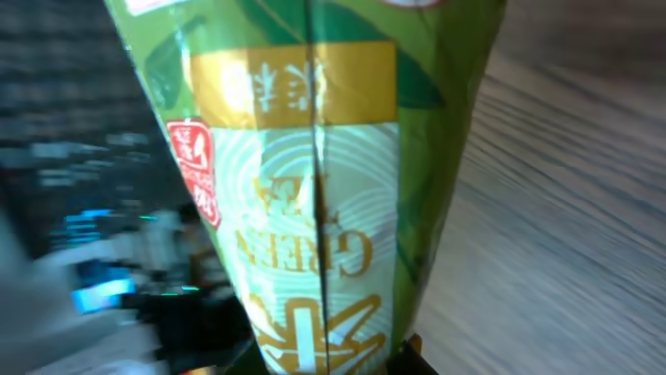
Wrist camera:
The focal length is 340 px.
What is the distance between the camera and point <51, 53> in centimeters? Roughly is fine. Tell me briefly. About 33 cm.
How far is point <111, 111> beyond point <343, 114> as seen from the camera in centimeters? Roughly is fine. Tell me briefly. About 34 cm further away.
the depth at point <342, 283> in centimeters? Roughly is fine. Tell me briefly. It's about 6 cm away.
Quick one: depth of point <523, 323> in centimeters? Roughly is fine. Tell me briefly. That's 19 cm.
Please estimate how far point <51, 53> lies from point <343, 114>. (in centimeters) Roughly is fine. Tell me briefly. Somewhere around 42 cm.
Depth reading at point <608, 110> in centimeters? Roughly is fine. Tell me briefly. The camera is 14 cm from point <608, 110>.
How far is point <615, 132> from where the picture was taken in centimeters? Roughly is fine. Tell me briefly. Maybe 14 cm.
